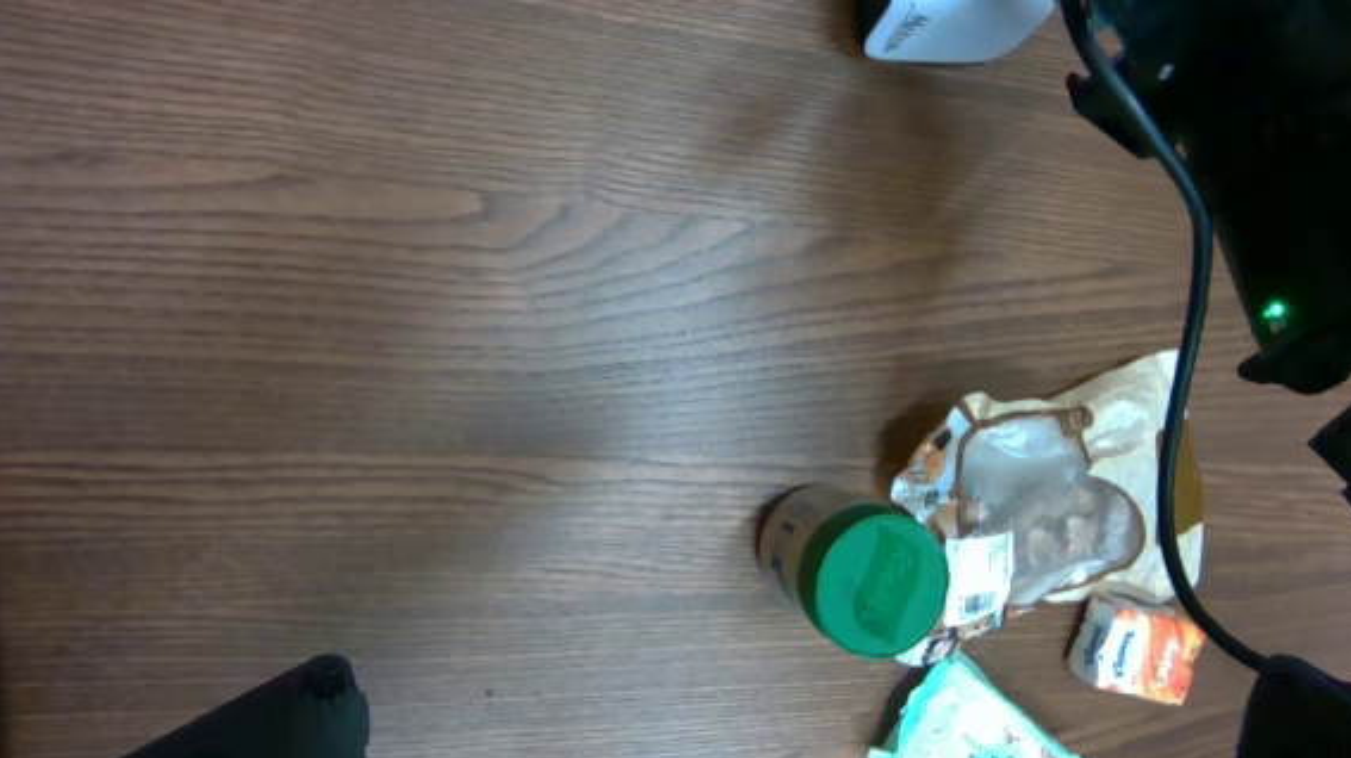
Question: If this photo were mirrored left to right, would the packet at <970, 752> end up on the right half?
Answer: no

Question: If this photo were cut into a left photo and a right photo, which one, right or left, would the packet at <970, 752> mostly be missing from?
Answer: left

